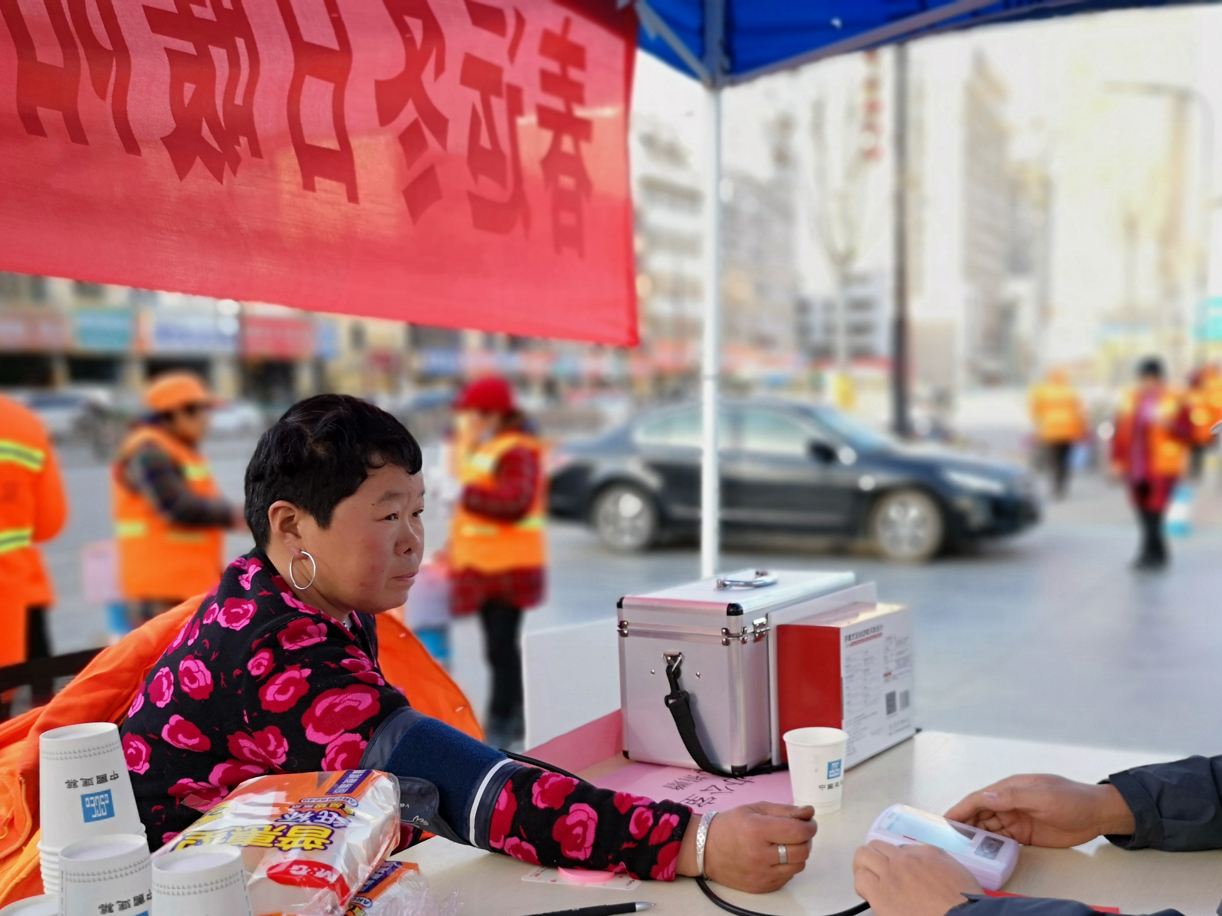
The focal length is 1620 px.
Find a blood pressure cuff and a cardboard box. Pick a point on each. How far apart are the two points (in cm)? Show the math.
Blood pressure cuff: at (442, 775), depth ~ 158.1 cm
Cardboard box: at (849, 675), depth ~ 195.6 cm
Difference in the image plane ~ 42.6 cm
Depth difference = 195.6 - 158.1 = 37.5 cm
Total distance = sqrt(difference in the image plane**2 + depth difference**2) = sqrt(42.6**2 + 37.5**2) = 56.8 cm
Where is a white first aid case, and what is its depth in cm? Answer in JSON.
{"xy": [710, 663], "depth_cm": 190.9}
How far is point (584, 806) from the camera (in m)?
1.582
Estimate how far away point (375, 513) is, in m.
1.663
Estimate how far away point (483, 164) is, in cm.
222.9
